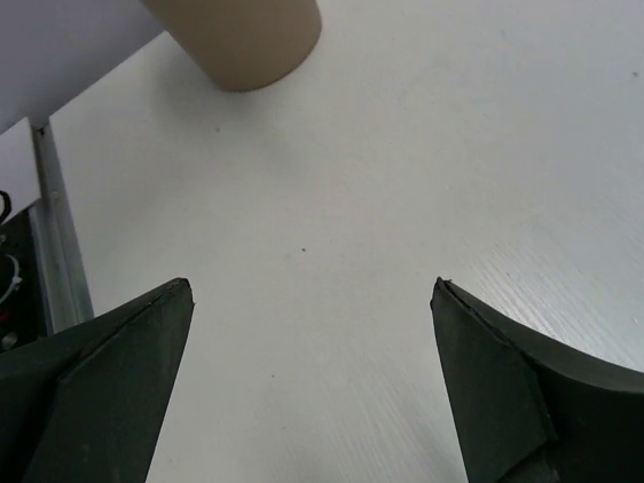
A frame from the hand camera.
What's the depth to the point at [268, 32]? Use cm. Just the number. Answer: 46.7
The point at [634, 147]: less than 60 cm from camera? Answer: Yes.
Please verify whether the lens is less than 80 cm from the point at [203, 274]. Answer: Yes.
